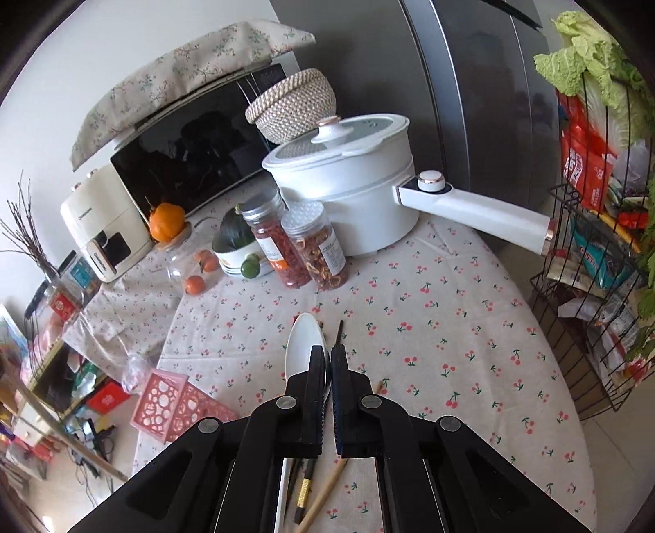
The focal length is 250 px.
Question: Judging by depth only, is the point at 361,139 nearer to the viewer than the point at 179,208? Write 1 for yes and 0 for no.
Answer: 1

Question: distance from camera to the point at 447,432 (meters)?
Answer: 0.061 meters

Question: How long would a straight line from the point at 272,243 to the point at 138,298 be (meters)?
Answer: 0.513 meters

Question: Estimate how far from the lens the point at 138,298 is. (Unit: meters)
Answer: 0.557 meters

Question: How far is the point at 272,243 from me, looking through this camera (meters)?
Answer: 0.335 meters

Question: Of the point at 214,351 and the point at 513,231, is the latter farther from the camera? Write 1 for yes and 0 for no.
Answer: 0

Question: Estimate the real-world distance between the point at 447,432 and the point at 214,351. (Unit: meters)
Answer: 0.369 meters

